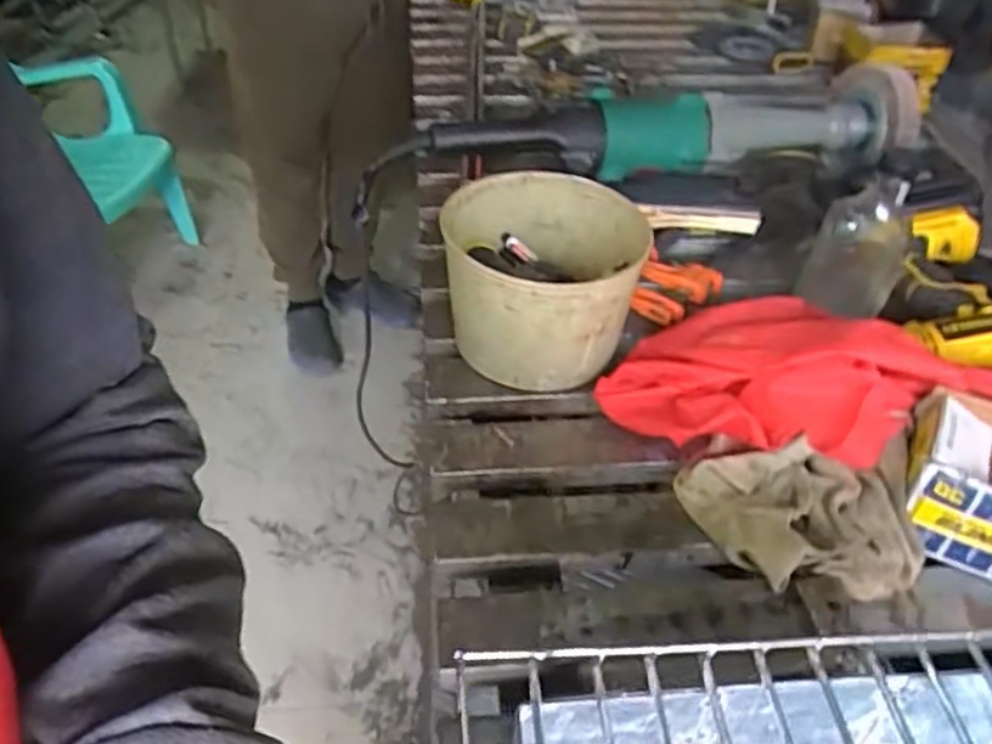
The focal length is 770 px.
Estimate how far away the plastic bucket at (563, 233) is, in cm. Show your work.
Edge pixels: (546, 172), (546, 393)
Physical size ≈ 18.1 cm
Apparent size = 393 − 172 = 221 px
Depth = focal length × physical size / apparent size = 770 × 18.1 / 221 = 63.1 cm
